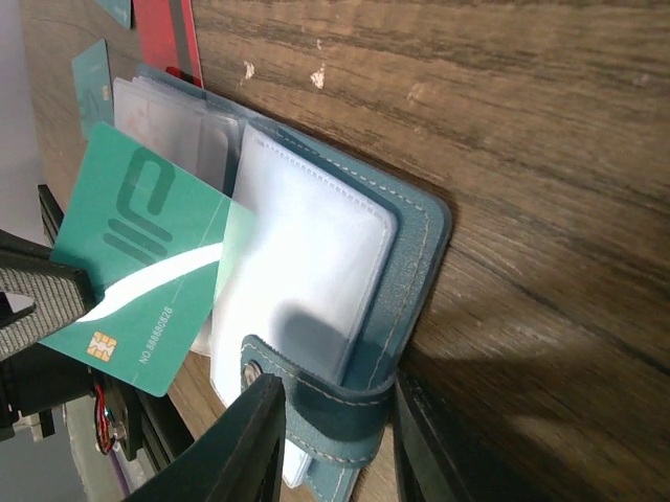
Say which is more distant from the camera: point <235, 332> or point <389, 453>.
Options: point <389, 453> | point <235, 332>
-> point <235, 332>
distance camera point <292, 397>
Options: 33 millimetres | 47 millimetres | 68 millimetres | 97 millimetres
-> 97 millimetres
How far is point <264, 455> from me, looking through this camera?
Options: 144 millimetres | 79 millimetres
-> 79 millimetres
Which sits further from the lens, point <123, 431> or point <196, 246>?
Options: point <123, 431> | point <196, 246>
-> point <123, 431>
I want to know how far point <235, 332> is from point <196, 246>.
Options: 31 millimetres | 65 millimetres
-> 31 millimetres
